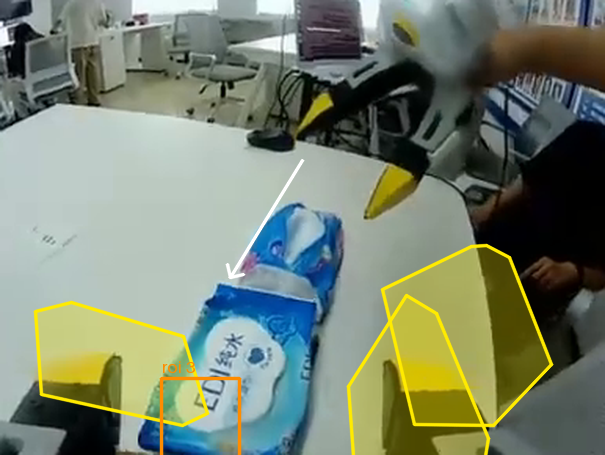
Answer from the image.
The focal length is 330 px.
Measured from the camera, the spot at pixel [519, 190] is 89.6 cm away.
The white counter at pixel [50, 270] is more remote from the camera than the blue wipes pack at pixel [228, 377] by 8.5 cm.
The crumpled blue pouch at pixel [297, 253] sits 34.6 cm from the camera.
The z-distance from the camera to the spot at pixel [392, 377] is 9.8 cm.
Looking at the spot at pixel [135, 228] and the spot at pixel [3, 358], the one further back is the spot at pixel [135, 228].
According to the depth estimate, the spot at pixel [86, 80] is 258.9 cm from the camera.
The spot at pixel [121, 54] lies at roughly 299.6 cm from the camera.
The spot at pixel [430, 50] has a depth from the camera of 19.9 cm.
